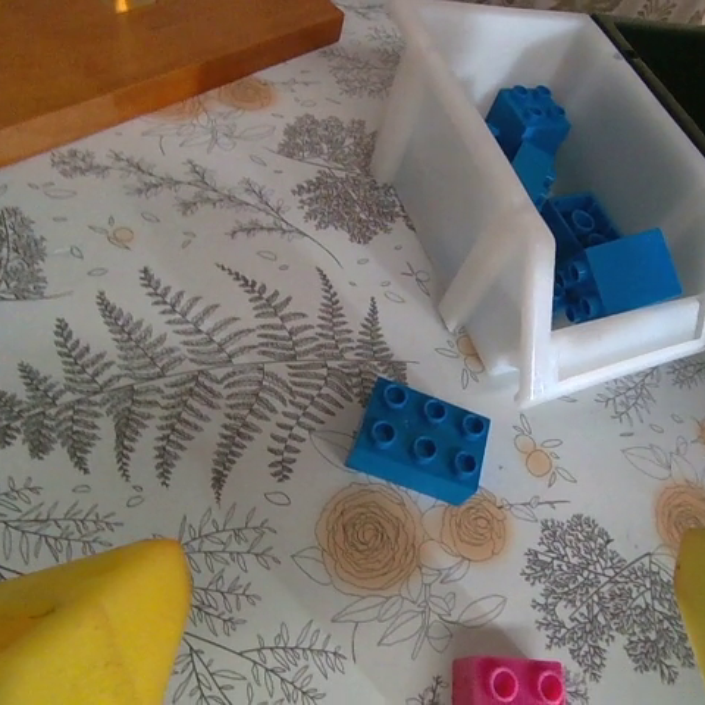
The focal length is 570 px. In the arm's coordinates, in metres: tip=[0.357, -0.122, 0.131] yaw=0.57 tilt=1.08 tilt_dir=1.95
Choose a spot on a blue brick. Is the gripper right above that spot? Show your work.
Blue brick: pixel (417, 439)
Where the gripper would land: (315, 650)
Error right in the image ≈ 0.026 m
Error up in the image ≈ 0.066 m
Image right, in the arm's axes = (cos(yaw), sin(yaw)) = (cos(0.57), sin(0.57)) = (0.842, 0.540)
Image up, in the arm's axes = (-sin(yaw), cos(yaw)) = (-0.540, 0.842)
Move = error right × image right + error up × image up = 0.026 × (0.842, 0.540) + 0.066 × (-0.540, 0.842) = (-0.014, 0.070) m
New position = tip + move = (0.357, -0.122) + (-0.014, 0.070) = (0.343, -0.052) m
Distance to move = √((-0.014)² + 0.070²) = 0.071 m
Lined up (within 0.02 m)? 0.071 ≥ 0.02, so no
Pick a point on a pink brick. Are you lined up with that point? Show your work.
Pink brick: pixel (510, 682)
Where the gripper would land: (315, 650)
Error right in the image ≈ 0.057 m
Error up in the image ≈ -0.009 m
Image right, in the arm's axes = (cos(yaw), sin(yaw)) = (cos(0.57), sin(0.57)) = (0.842, 0.540)
Image up, in the arm's axes = (-sin(yaw), cos(yaw)) = (-0.540, 0.842)
Move = error right × image right + error up × image up = 0.057 × (0.842, 0.540) + (-0.009) × (-0.540, 0.842) = (0.053, 0.023) m
New position = tip + move = (0.357, -0.122) + (0.053, 0.023) = (0.410, -0.099) m
Distance to move = √(0.053² + 0.023²) = 0.058 m
Lined up (within 0.02 m)? 0.058 ≥ 0.02, so no
